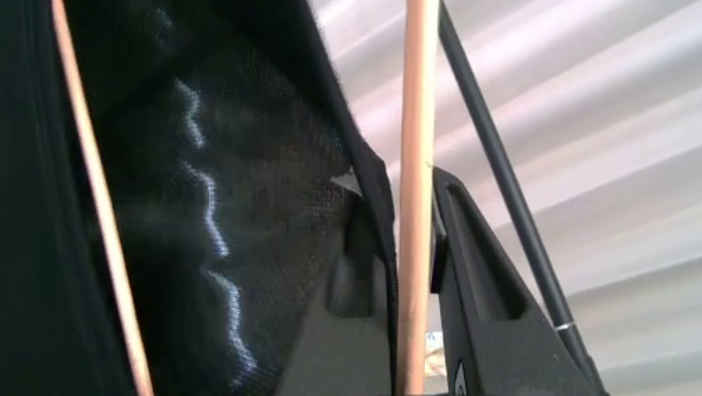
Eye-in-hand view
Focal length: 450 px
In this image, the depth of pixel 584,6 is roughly 103.2 cm.
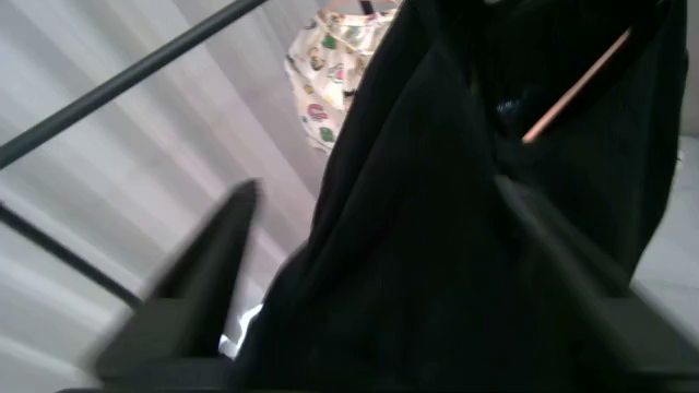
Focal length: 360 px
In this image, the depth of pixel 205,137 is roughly 117.4 cm.
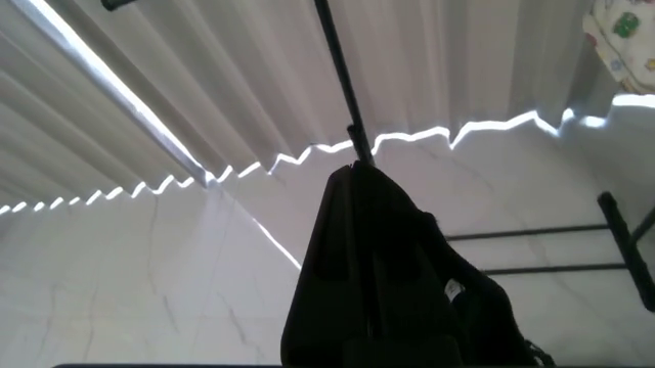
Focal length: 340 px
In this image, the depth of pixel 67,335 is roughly 155.4 cm.
